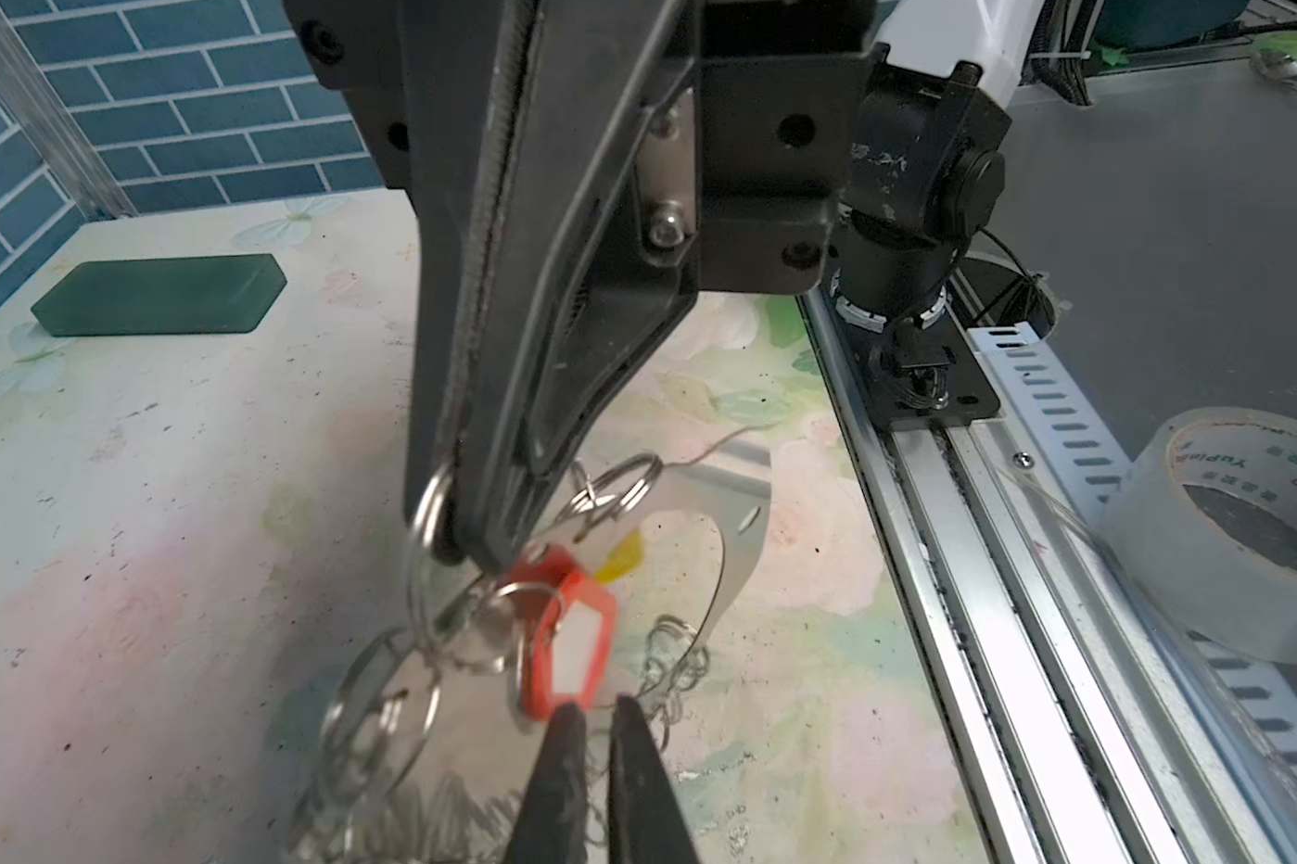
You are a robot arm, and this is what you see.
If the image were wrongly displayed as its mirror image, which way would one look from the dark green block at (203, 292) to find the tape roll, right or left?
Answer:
left
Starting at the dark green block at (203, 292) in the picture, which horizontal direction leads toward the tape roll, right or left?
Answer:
right
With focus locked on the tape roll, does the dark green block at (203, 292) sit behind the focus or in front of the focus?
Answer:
behind the focus
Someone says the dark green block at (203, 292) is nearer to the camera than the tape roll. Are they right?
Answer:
no
